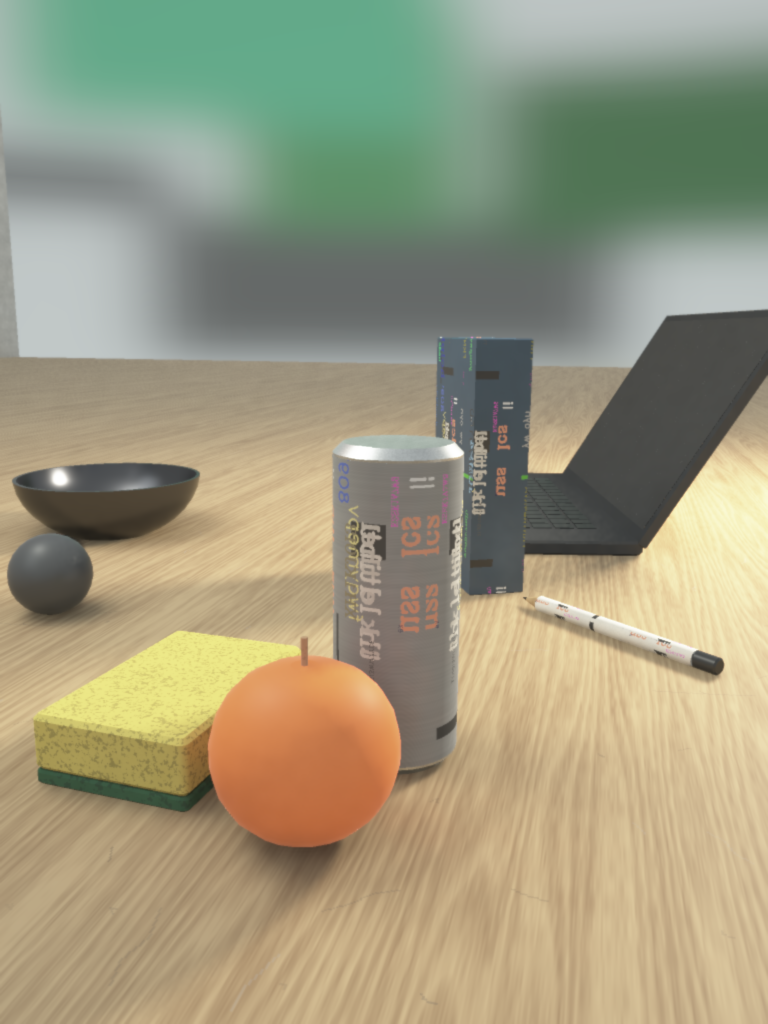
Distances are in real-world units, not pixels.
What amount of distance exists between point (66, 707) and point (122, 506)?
14.82 inches

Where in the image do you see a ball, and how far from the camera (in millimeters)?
(50, 574), 526 millimeters

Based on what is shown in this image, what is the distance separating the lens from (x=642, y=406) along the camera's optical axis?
90.0 centimetres

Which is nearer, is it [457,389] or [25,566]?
[25,566]

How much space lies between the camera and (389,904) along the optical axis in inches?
10.82

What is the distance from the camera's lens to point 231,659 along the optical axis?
0.399 metres

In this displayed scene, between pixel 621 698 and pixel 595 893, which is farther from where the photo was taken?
pixel 621 698

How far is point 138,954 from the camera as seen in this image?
25.2cm

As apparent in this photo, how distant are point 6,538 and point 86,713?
0.462m

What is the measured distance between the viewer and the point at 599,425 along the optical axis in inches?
39.93

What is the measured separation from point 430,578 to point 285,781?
0.099m

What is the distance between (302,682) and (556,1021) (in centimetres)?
12.4

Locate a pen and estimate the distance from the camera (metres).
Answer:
(630, 635), 0.502 metres

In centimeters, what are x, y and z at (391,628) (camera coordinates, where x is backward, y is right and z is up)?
(-33.9, 0.3, -4.5)

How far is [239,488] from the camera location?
998 millimetres

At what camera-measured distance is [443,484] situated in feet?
1.094

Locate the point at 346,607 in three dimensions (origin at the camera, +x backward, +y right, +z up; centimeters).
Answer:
(-34.7, -1.5, -3.8)

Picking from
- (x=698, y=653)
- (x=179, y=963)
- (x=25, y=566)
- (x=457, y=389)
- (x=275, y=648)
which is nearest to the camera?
(x=179, y=963)

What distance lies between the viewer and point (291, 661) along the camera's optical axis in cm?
30.8
